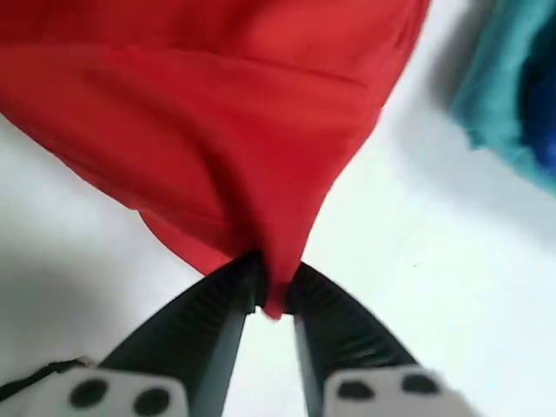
Question: how far away is the surface at 503,396 from the camera in this shot
(in m)
Answer: ~0.217 m.

Question: What's the z-distance of the surface at 393,61 from the camera, in m?
Answer: ~0.158 m.

Question: What is the true 3D distance from the surface at 382,403 to the surface at 426,224, in m?
Answer: ~0.127 m.

Question: What's the straight distance from the surface at 503,396 over to the surface at 93,383, in m?
Answer: ~0.224 m.

Question: does the surface at 426,224 exceed 0.29 m in distance from the camera
Answer: No.

Question: What is the distance between the camera and the surface at 148,66, in m?
Answer: ~0.146 m.

